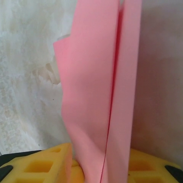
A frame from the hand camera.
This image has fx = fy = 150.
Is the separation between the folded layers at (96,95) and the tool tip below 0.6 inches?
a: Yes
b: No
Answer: b: No
